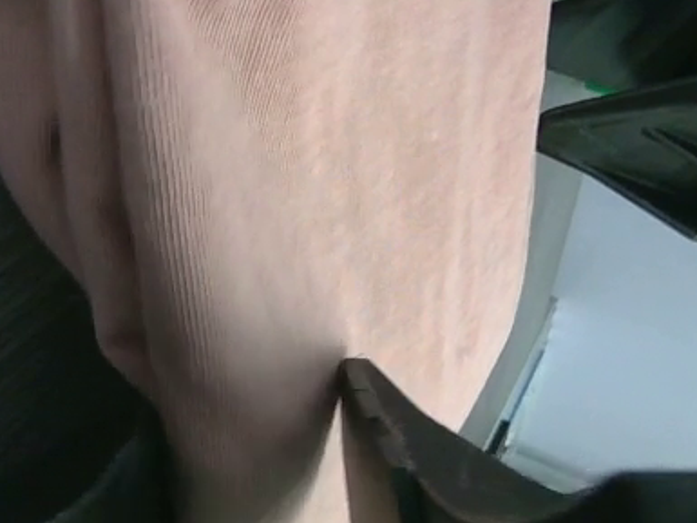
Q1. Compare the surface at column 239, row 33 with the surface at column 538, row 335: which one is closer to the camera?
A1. The surface at column 239, row 33

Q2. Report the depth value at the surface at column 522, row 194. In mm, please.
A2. Roughly 228 millimetres

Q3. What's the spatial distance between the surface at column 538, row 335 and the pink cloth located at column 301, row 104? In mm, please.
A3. Roughly 786 millimetres

